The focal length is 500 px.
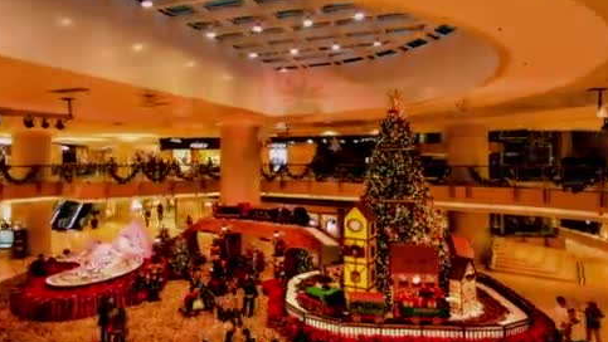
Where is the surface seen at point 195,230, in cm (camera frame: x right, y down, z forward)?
(-425, 234, 1934)

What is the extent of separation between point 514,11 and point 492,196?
1298cm

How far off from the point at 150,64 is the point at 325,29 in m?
4.11

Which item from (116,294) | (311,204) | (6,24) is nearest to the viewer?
(6,24)

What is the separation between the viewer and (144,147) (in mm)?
37648

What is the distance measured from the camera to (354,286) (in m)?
12.3

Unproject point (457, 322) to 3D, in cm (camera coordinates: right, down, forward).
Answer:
(341, 338, 1140)

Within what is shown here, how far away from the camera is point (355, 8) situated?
9.82 m

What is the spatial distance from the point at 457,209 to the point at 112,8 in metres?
14.0

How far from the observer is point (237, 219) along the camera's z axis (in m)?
17.5

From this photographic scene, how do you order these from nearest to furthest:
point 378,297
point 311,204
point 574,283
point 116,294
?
point 378,297 → point 116,294 → point 574,283 → point 311,204

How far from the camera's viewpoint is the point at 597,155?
27.8 metres

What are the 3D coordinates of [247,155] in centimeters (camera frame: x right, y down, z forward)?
(-217, -60, 1891)

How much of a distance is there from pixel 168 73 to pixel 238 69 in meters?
3.90

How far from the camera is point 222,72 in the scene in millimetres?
13435

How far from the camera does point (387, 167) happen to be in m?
12.6

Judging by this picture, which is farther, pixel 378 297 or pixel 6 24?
pixel 378 297

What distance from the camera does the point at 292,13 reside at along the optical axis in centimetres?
1034

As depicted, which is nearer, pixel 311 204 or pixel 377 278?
pixel 377 278

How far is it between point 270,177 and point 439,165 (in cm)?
746

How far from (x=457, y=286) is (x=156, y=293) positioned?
8.75m

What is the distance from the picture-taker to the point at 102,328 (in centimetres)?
1136

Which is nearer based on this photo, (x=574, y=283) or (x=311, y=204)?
(x=574, y=283)
